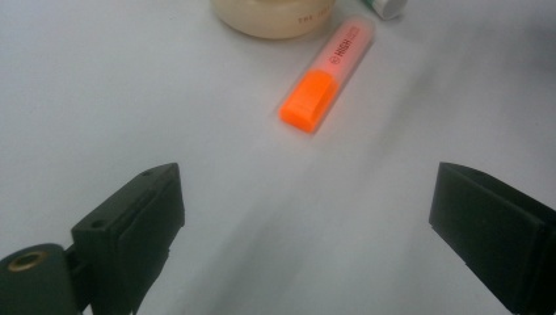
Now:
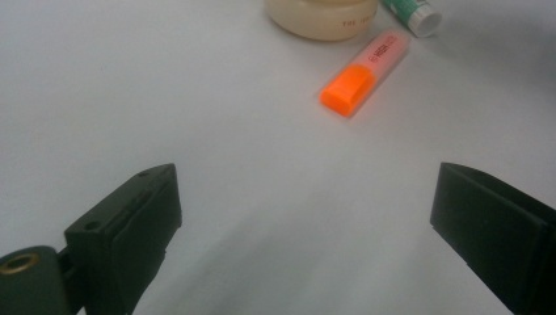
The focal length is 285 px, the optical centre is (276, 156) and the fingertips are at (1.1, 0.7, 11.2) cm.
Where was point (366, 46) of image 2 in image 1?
[327, 42]
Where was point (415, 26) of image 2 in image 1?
[380, 8]
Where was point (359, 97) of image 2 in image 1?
[322, 109]
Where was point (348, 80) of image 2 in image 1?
[308, 92]
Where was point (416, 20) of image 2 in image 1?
[380, 1]
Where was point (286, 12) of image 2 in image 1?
[235, 11]
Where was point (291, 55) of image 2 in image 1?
[246, 62]
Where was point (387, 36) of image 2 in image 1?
[349, 27]
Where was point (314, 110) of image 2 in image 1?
[274, 130]
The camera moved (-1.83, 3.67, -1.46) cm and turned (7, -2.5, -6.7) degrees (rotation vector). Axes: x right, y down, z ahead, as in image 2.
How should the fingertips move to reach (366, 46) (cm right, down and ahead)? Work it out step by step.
Same point in image 1: (327, 42)
Lens distortion: small
Without the rotation = (327, 42) rotated by (-7, 2.5, 6.7) degrees = (348, 87)
Shift in y = 87 - 46 = 41 px
Pixels from centre = 87 - 156 = -69 px
Depth = (focal length × move down - pixels from centre × move ahead) / shift = (285 × 3.67 - (-69) × (-1.46)) / 41 = (1045.95 - 100.74) / 41 = 945.21 / 41 = 23.1 cm
Right of the camera = (x - centre x) × depth / focal length = (366 - 276) × 23.1 / 285 = 7.3 cm
Down from the camera = (y - centre y) × depth / focal length = (46 - 156) × 23.1 / 285 = -8.9 cm
Offset = (right, down, depth) - fingertips = (7.3, -8.9, 23.1) - (1.1, 0.7, 11.2) = (6.2, -9.6, 11.9) cm
Would the fingertips close on that exact spot? no
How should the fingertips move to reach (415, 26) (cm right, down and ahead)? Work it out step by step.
Same point in image 1: (380, 8)
Lens distortion: small
Without the rotation = (380, 8) rotated by (-7, 2.5, 6.7) degrees = (403, 61)
Shift in y = 61 - 26 = 35 px
Pixels from centre = 61 - 156 = -95 px
Depth = (focal length × move down - pixels from centre × move ahead) / shift = (285 × 3.67 - (-95) × (-1.46)) / 35 = (1045.95 - 138.7) / 35 = 907.25 / 35 = 25.9 cm
Right of the camera ≈ 12.8 cm
Down from the camera ≈ -12.0 cm
Offset = (right, down, depth) - fingertips = (12.8, -12.0, 25.9) - (1.1, 0.7, 11.2) = (11.7, -12.7, 14.7) cm
Would the fingertips close on that exact spot? no
